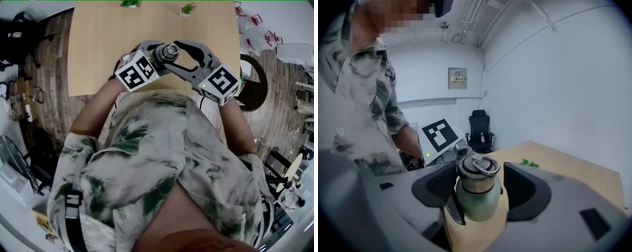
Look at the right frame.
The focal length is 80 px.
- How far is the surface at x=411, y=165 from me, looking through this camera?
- 140 cm
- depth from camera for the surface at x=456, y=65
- 173 cm
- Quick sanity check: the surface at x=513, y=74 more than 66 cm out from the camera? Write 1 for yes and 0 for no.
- 1
